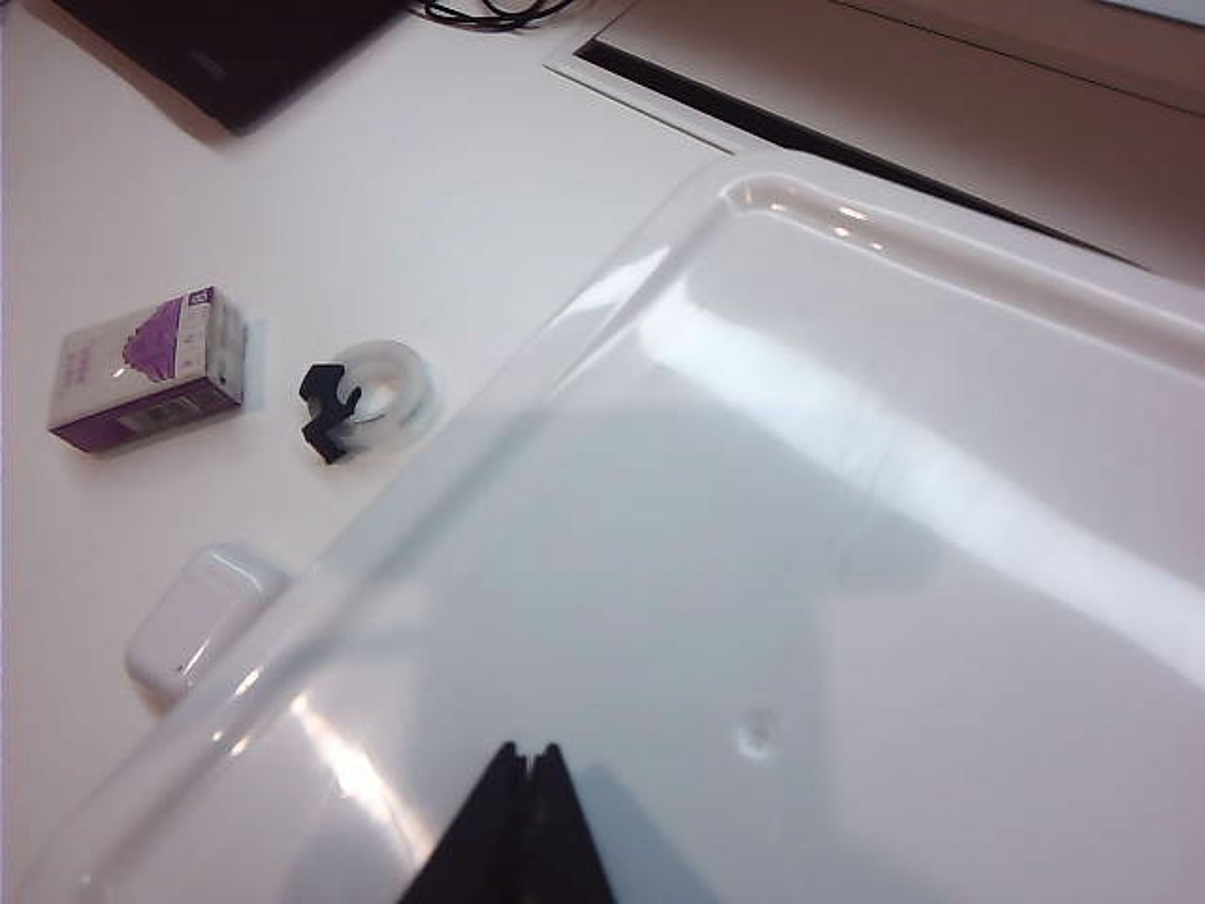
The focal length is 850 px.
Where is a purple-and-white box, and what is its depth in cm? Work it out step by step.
Position in the image: (144, 371)
Edge pixels: (127, 317), (164, 428)
Size in the image = √((164 - 127)² + (428 - 317)²) = 117 px
Physical size ≈ 5.4 cm
Depth = focal length · physical size / size in the image = 850 · 5.4 / 117 = 39.2 cm
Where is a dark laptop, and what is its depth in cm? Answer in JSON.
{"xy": [236, 57], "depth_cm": 49.6}
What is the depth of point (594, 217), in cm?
38.4
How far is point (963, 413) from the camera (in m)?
0.287
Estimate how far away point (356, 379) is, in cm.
35.5
